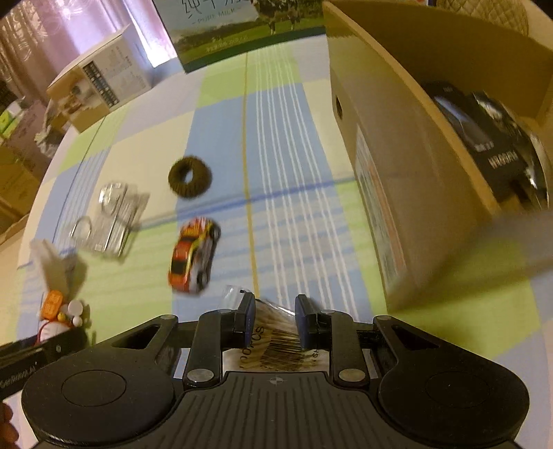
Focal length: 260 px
<question>At a 17 mm opening, is the car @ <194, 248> too wide for the gripper fingers? (Y/N)</question>
<answer>Y</answer>
<question>Answer up or down. In the frame, which way is the car from the cardboard box @ <114, 72>?</question>
<answer>down</answer>
<question>Look at the car. Is the cardboard box @ <114, 72> closer to the camera than that, or farther?</question>
<answer>farther</answer>
